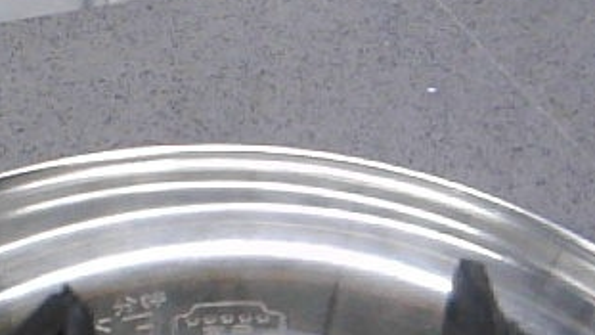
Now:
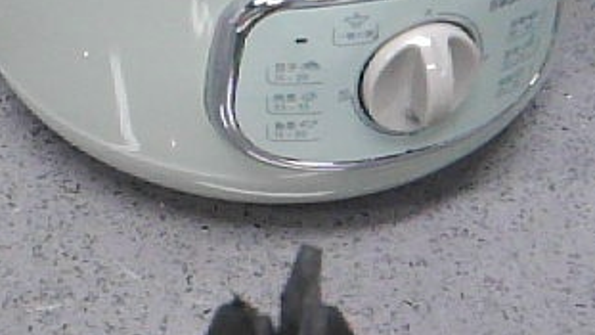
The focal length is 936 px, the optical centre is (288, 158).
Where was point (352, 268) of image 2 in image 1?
out of view
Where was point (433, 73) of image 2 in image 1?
out of view
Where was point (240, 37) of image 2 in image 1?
out of view
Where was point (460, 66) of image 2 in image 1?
out of view
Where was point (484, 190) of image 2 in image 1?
out of view
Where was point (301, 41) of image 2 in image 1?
out of view
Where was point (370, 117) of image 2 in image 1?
out of view
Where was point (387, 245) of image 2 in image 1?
out of view
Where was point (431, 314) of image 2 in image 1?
out of view
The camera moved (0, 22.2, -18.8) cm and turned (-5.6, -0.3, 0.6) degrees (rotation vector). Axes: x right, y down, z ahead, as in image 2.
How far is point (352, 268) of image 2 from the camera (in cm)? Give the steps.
Same point in image 1: out of view, so can't triangulate
Depth by eye ≈ 33.9 cm
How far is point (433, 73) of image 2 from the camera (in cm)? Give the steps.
Same point in image 1: out of view, so can't triangulate
Depth by eye ≈ 27.7 cm
